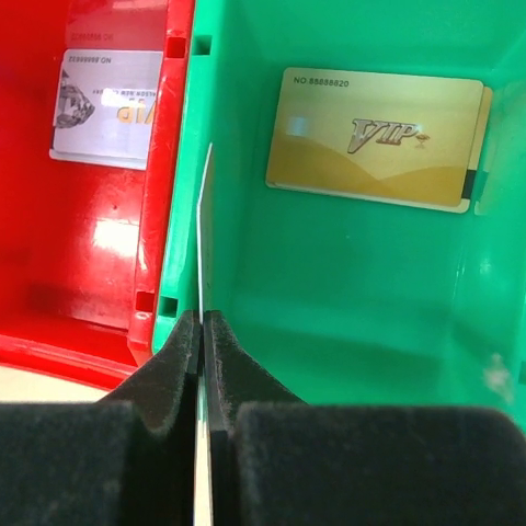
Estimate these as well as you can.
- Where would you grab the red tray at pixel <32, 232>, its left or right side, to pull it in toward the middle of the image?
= right
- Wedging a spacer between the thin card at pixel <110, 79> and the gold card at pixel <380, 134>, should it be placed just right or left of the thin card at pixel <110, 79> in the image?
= right
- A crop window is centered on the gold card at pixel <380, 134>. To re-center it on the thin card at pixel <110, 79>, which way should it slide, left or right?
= left
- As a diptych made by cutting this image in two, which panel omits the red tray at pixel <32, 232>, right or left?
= right
